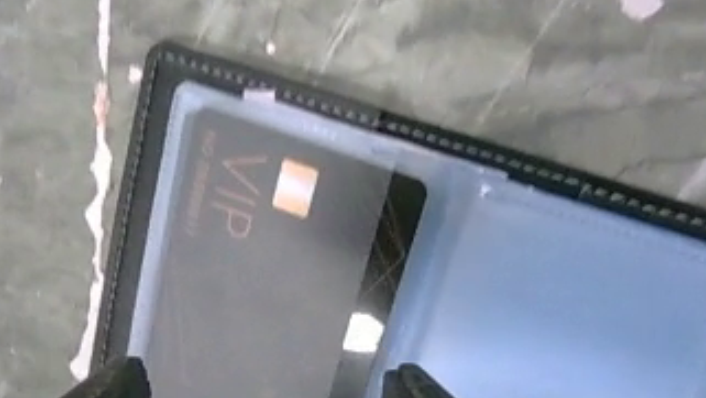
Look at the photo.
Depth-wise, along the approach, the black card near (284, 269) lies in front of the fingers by 1.9 in.
